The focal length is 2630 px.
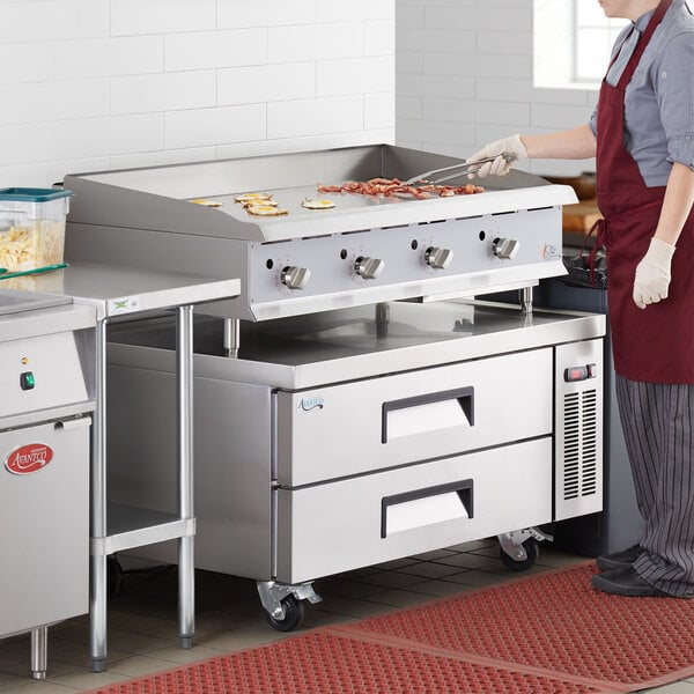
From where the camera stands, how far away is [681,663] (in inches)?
247

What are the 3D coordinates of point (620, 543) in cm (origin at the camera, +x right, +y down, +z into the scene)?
(80, 57, 771)

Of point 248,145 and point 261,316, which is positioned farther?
point 248,145

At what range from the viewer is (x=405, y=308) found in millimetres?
7683

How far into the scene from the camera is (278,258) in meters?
6.45

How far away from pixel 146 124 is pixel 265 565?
5.59 ft

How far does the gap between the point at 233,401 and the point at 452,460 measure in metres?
0.74

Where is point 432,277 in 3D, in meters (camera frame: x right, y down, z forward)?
(0.23, -0.19, 7.02)

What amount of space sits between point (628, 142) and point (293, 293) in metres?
1.11

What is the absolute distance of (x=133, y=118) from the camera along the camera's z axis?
761 centimetres

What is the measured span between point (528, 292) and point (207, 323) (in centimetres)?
93

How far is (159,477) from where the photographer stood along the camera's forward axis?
670 cm

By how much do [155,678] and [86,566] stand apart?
0.31m

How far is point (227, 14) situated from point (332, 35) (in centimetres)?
60

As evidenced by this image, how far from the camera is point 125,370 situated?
6833mm

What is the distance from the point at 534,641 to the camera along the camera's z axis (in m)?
6.49

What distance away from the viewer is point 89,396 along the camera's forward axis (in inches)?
233

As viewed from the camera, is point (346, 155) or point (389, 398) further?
point (346, 155)

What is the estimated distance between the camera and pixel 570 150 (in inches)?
305

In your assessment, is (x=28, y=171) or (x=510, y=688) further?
(x=28, y=171)

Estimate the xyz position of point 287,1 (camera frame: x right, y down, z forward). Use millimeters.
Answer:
(-186, -1076, 8194)
